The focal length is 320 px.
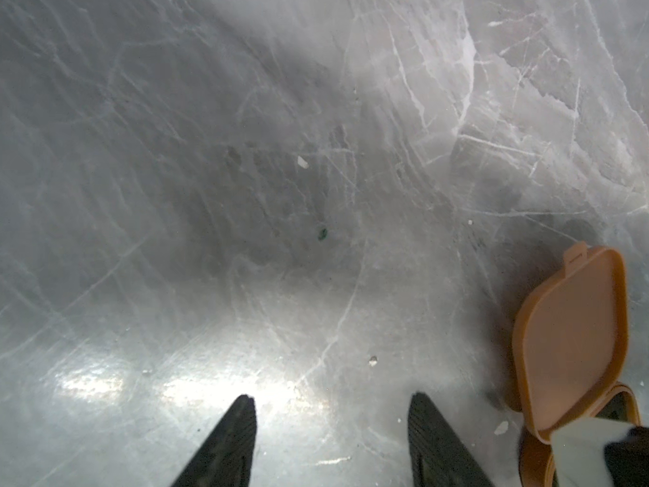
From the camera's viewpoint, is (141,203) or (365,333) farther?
(365,333)

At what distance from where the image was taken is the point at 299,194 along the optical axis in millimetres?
147

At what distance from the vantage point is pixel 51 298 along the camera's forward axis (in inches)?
4.71

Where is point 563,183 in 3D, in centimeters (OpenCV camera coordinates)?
(16.4, -3.9, 21.1)

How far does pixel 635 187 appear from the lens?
24.3cm

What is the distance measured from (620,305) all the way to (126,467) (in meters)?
0.314

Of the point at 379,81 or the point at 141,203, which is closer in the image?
the point at 141,203

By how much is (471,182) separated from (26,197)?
20.2 centimetres

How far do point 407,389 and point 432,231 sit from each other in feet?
0.278

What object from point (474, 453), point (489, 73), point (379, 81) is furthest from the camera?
point (474, 453)

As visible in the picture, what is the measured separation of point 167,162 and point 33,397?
9.2 centimetres

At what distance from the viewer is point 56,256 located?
0.390 feet

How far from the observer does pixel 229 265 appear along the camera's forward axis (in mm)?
140

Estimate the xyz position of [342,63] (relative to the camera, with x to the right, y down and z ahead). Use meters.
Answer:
(0.009, -0.080, 0.147)

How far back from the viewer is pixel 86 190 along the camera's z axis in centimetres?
11.9

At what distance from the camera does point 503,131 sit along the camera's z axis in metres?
0.187

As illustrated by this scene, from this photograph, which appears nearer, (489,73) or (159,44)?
(159,44)

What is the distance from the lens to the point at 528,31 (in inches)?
7.30

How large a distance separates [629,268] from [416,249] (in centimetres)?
21.6

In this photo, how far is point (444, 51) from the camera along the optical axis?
0.166m

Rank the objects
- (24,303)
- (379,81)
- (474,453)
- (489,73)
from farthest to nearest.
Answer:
(474,453) > (489,73) > (379,81) > (24,303)

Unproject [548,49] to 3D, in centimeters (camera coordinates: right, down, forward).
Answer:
(14.3, -11.6, 19.3)

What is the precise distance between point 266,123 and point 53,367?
0.387ft
